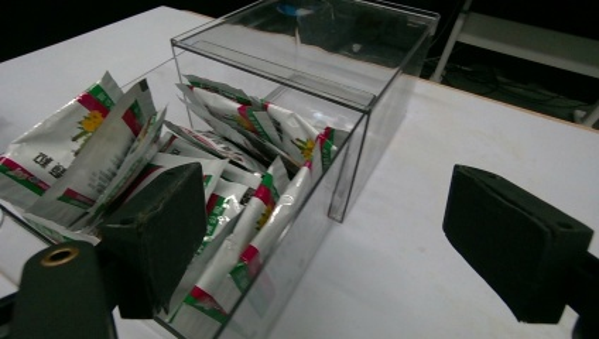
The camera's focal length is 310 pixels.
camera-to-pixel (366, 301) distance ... 0.21 m
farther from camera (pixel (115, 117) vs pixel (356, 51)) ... pixel (356, 51)
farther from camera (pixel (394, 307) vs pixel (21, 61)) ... pixel (21, 61)
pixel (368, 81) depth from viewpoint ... 0.36 m
